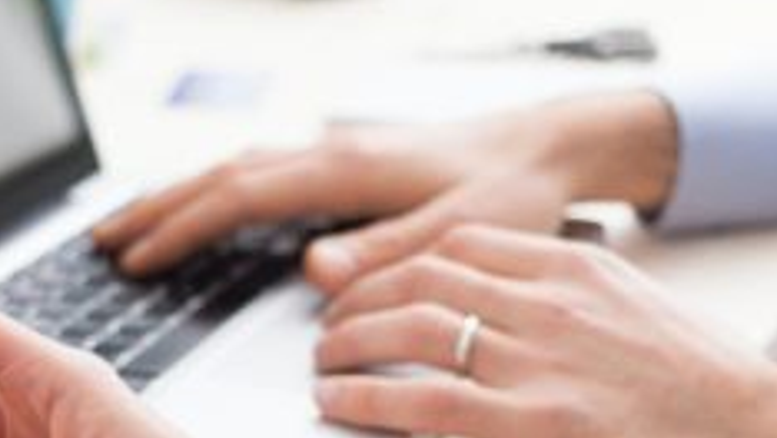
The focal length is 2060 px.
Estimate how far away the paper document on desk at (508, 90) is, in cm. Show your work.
Opposite edges: (332, 92), (649, 84)
Real size ≈ 20.7 cm
Size in the image = sqrt((649 - 332)^2 + (92 - 84)^2) = 317 px
Distance = focal length * real size / size in the image = 2060 * 20.7 / 317 = 134.5 cm
